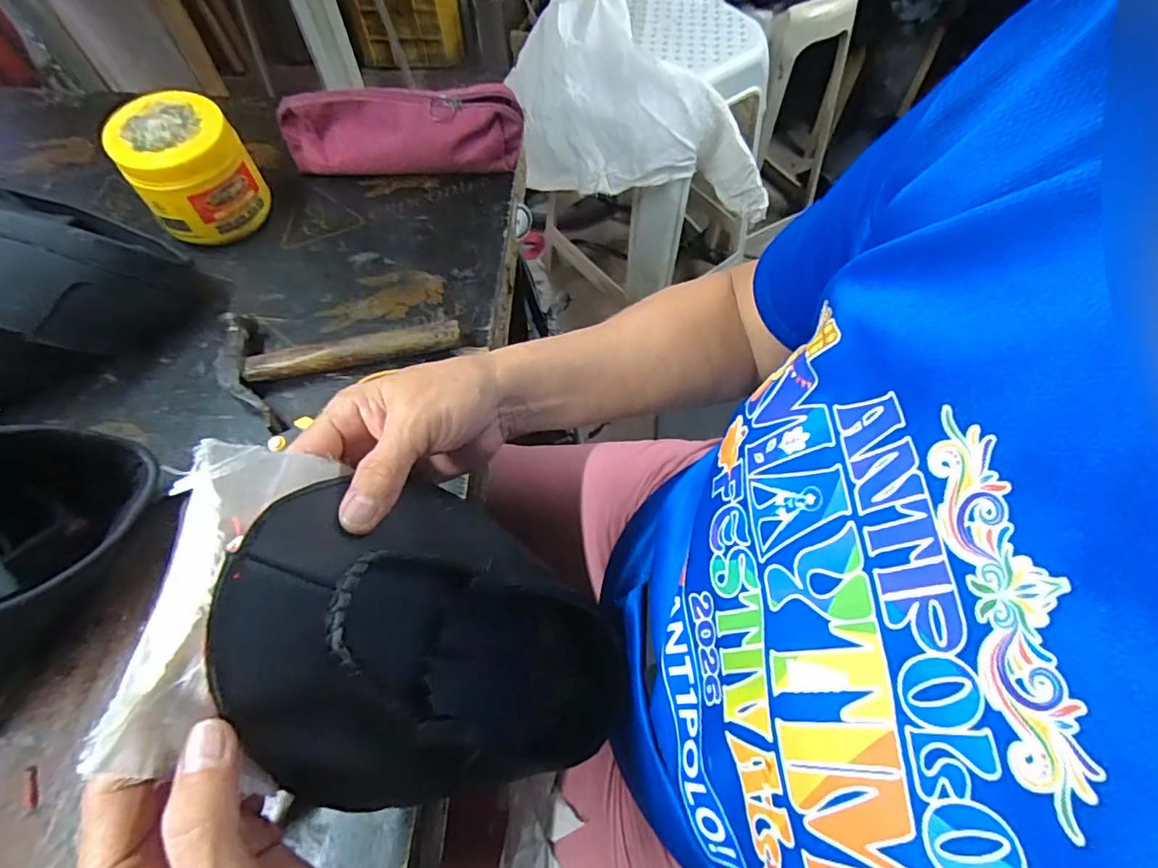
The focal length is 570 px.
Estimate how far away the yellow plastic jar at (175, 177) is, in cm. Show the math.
Opposite edges: (139, 96), (241, 240)
Physical size ≈ 15.7 cm
Size in pixels = √((241 − 139)² + (240 − 96)²) = 176 px
Depth = focal length × physical size ÷ size in pixels = 570 × 15.7 ÷ 176 = 50.8 cm
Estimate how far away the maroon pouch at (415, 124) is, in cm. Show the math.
Opposite edges: (282, 138), (523, 127)
Physical size ≈ 23.6 cm
Size in pixels = √((523 − 282)² + (138 − 127)²) = 241 px
Depth = focal length × physical size ÷ size in pixels = 570 × 23.6 ÷ 241 = 55.8 cm
